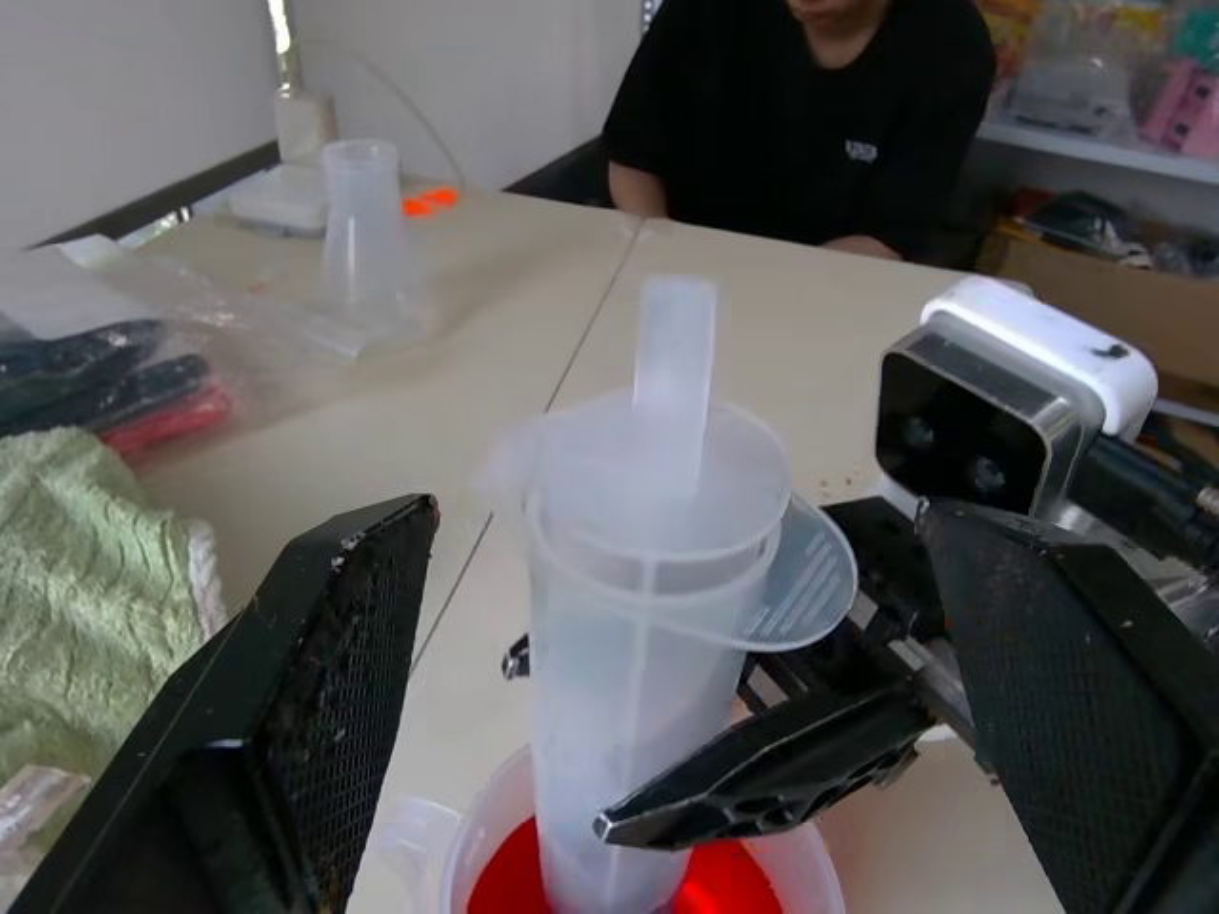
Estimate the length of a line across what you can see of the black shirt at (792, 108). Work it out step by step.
Actual size ~ 46.0 cm
Opposite edges: (622, 86), (973, 133)
Apparent size = sqrt((973 - 622)**2 + (133 - 86)**2) = 354 px
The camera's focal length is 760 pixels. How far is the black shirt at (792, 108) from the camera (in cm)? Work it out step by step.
Depth = focal length * actual size / apparent size = 760 * 46.0 / 354 = 98.8 cm
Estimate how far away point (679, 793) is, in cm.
13.1
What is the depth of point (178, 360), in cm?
42.2
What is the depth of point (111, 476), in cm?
33.5
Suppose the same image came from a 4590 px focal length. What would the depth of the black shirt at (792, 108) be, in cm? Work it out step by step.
Depth = focal length * actual size / apparent size = 4590 * 46.0 / 354 = 596.4 cm
